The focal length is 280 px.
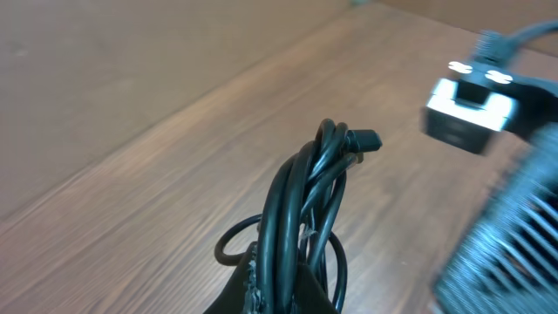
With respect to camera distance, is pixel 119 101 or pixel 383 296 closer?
pixel 383 296

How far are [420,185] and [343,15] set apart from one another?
1.921 feet

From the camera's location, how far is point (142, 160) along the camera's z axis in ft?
1.763

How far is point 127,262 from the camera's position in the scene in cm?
41.6

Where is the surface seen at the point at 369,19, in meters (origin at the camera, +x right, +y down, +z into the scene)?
(0.251, -0.388, 0.793)

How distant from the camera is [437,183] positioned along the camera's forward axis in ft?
1.495

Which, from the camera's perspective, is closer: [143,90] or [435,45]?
[143,90]

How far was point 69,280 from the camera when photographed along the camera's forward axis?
1.339 ft

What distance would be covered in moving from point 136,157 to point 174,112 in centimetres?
12.9

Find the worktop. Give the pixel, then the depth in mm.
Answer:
[183, 174], 508 mm

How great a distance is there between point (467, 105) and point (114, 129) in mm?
571

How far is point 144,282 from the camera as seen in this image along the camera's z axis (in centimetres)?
39.7

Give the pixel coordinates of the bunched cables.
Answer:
[301,192]

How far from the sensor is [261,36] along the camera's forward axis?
0.671m

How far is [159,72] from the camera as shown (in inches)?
21.45

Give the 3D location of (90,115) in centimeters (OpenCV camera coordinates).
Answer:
(-33.6, -7.4, 49.7)

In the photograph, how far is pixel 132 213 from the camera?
18.45 inches

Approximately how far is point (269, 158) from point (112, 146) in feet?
1.030

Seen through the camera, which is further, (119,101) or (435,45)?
(435,45)
